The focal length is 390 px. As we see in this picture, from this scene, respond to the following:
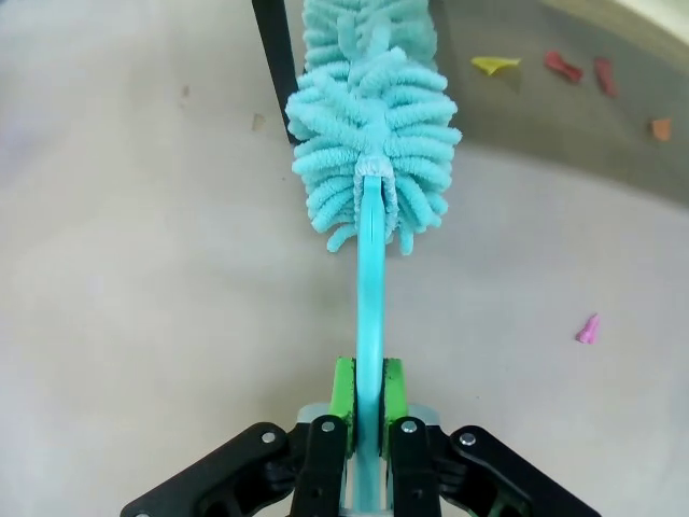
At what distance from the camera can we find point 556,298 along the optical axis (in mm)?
199

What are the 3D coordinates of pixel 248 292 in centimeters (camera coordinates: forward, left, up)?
(21.8, 4.9, -1.3)

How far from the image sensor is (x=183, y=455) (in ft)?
0.698

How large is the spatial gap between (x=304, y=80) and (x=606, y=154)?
0.199m

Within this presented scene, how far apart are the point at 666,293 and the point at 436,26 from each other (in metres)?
0.236

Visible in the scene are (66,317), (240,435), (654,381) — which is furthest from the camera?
(66,317)

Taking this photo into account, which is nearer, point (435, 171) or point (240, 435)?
point (240, 435)

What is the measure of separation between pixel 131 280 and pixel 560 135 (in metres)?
0.286

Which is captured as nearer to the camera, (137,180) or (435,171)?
(435,171)

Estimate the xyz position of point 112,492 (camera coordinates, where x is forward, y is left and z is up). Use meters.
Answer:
(0.215, 0.158, -0.159)

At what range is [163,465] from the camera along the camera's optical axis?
0.213 m

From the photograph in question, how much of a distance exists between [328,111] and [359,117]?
12 mm

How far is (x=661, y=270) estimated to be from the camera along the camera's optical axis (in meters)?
0.192

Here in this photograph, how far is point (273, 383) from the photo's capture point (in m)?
0.212

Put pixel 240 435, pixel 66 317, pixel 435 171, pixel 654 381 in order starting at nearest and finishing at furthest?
pixel 240 435 < pixel 435 171 < pixel 654 381 < pixel 66 317

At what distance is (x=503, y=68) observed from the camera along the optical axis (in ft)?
0.711

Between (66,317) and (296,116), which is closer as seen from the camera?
(296,116)

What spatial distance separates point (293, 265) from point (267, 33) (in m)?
0.124

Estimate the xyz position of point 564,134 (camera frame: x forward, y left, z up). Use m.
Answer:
(0.208, -0.146, 0.085)

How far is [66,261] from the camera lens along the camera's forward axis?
234mm

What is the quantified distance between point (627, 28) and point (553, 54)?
101 millimetres

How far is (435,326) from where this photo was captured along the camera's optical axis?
0.205 m

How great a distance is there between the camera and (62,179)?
0.791 feet
